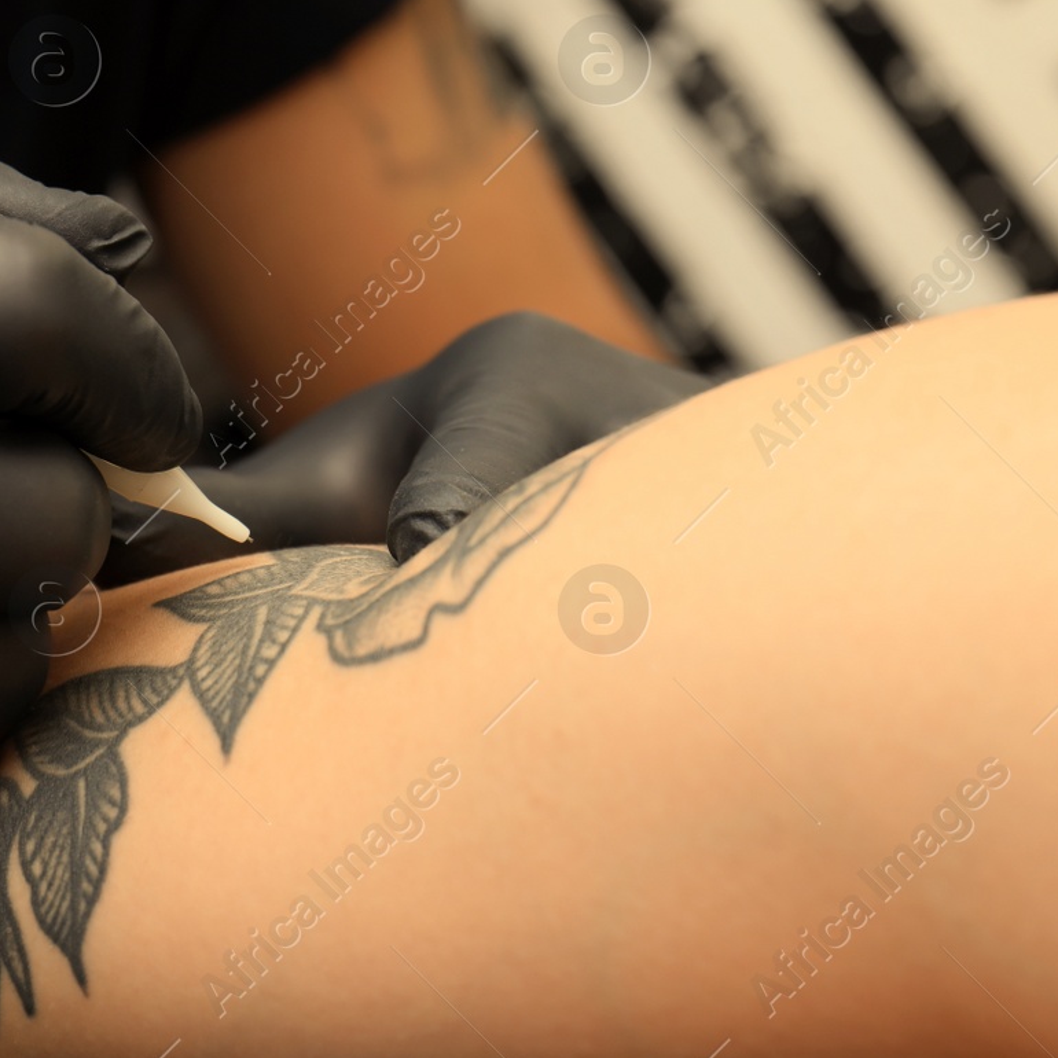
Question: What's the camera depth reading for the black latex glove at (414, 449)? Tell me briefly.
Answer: Depth: 278 millimetres.

